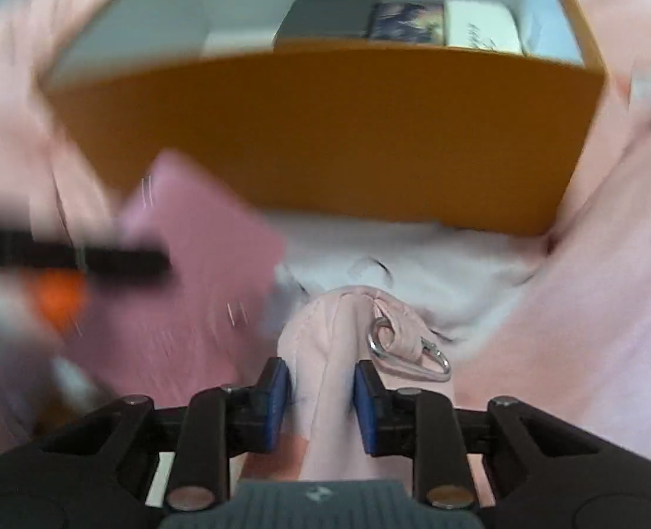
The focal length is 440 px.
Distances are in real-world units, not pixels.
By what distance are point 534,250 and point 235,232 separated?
165 millimetres

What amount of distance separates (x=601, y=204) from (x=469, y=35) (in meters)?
0.17

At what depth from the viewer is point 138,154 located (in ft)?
0.82

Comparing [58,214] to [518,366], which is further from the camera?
[58,214]

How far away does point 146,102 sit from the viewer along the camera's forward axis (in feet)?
0.68

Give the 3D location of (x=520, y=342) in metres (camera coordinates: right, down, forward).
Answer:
(0.097, 0.038, 0.203)

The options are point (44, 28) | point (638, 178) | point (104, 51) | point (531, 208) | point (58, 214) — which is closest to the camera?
point (638, 178)

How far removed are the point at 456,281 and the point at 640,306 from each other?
0.10 metres

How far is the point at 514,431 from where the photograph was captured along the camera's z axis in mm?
73

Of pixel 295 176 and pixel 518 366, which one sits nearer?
pixel 518 366

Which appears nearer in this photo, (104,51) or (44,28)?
(104,51)

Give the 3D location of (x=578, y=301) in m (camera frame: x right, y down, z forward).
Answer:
(0.121, 0.018, 0.187)

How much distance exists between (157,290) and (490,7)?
0.33 m

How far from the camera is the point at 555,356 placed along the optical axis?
0.19 meters

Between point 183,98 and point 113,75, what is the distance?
0.136ft

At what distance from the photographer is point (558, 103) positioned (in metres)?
0.16

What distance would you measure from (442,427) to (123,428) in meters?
0.06

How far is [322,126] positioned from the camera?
0.672 feet

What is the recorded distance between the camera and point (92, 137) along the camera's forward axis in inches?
9.51

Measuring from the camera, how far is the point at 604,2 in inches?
10.43

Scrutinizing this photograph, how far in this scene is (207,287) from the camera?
7.81 inches

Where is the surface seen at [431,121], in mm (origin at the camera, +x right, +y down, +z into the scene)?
(48, -64, 187)

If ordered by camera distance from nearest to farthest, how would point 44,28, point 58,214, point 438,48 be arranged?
1. point 438,48
2. point 58,214
3. point 44,28
